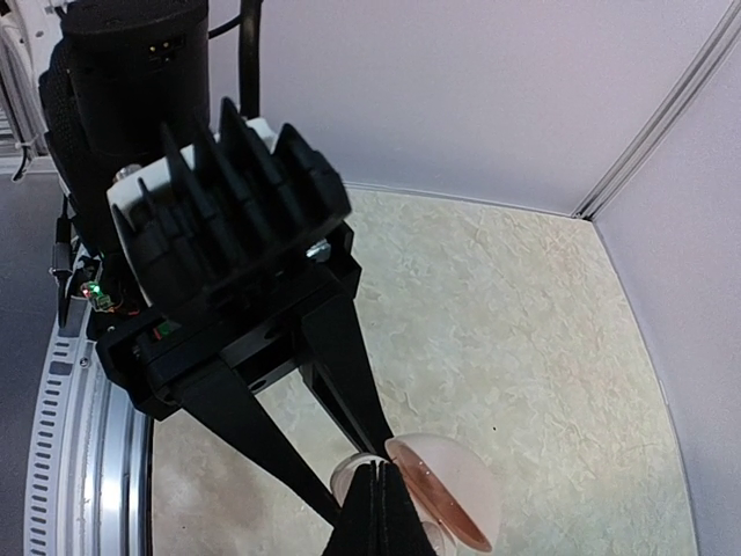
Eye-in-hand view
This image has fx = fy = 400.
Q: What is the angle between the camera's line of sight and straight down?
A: Approximately 36 degrees
